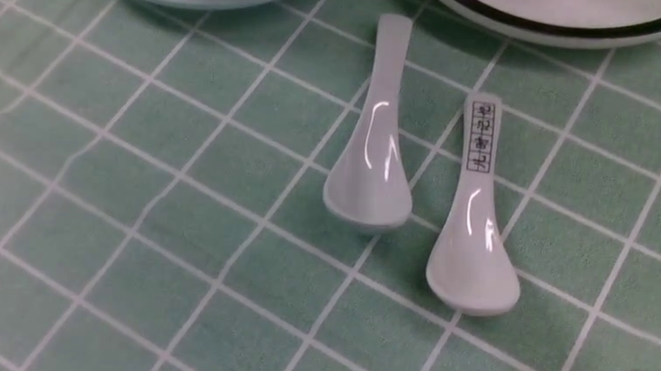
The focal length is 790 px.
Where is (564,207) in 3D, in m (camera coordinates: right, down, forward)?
(0.109, 0.011, 0.380)

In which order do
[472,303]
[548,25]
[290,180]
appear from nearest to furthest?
[472,303] → [290,180] → [548,25]

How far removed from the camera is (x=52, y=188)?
1.229ft

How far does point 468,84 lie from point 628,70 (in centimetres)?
8.1

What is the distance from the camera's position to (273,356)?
1.105ft

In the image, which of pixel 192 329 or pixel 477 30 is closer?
pixel 192 329

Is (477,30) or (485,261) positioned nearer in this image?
(485,261)

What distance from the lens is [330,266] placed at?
359 mm

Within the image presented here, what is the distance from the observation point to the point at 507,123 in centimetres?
40.4

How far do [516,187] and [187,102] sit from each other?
0.551 feet

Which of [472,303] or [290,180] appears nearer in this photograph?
[472,303]

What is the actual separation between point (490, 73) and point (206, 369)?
21.1cm

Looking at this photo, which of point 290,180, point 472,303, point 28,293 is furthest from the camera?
point 290,180

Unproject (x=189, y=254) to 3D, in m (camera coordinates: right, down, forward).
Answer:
(-0.065, 0.032, 0.359)

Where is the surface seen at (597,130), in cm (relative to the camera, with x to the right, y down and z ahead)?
(13.0, -2.7, 40.3)

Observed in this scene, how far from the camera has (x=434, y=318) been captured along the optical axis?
1.146 feet

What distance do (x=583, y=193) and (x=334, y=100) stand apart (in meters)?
0.128

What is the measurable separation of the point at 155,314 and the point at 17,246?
0.249 feet

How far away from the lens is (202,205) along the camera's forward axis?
37.3 centimetres

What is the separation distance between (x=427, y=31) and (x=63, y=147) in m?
0.199

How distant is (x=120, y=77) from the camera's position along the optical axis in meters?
0.410

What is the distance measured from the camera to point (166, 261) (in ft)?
1.172

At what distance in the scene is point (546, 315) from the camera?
352 mm
